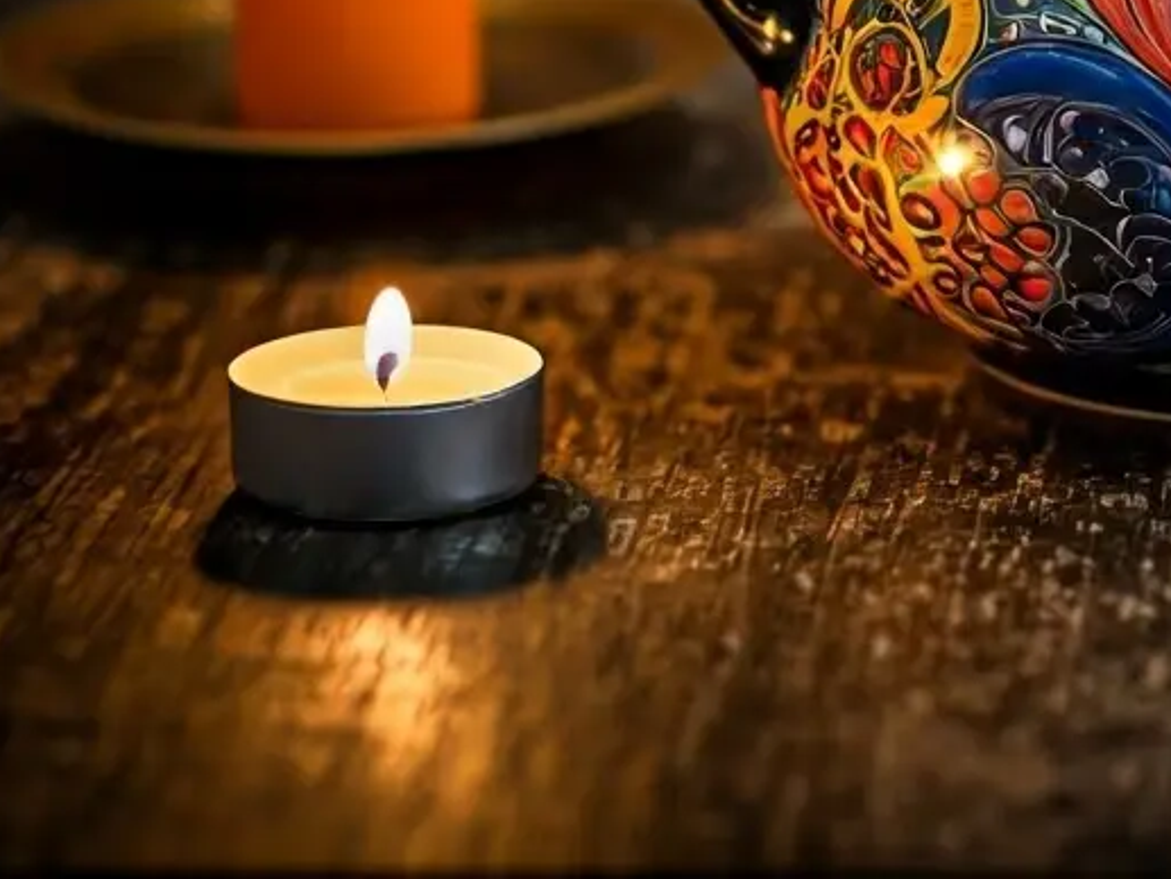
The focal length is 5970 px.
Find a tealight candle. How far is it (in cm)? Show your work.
Pixel: (388, 420)
Endpoints: (234, 424), (544, 413)
Span in the image = √((544 − 234)² + (424 − 413)²) = 310 px
Physical span ≈ 3.8 cm
Depth = focal length × physical span / span in the image = 5970 × 3.8 / 310 = 73.2 cm
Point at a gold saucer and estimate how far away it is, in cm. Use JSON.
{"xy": [191, 62], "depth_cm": 94.4}
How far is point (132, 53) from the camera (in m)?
0.944
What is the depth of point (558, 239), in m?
0.866
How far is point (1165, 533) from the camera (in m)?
0.733
